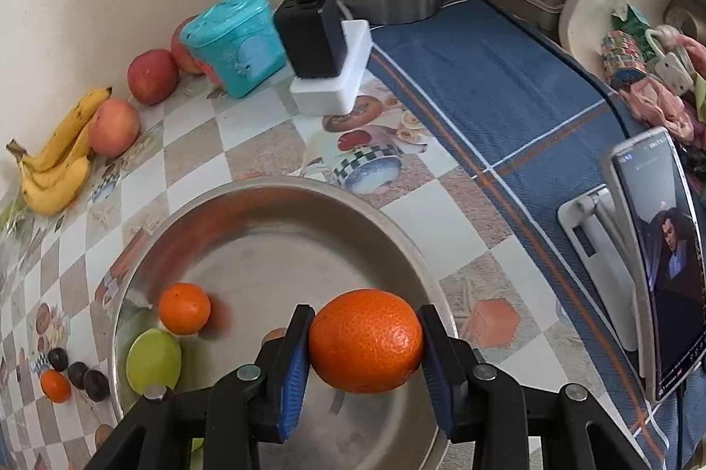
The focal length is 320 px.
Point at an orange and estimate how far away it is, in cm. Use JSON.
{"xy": [364, 337], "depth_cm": 8.9}
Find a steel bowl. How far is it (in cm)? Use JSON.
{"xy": [267, 244], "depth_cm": 20.8}
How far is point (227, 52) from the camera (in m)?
0.23
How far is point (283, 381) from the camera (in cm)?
7.2
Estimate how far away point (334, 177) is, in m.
0.22
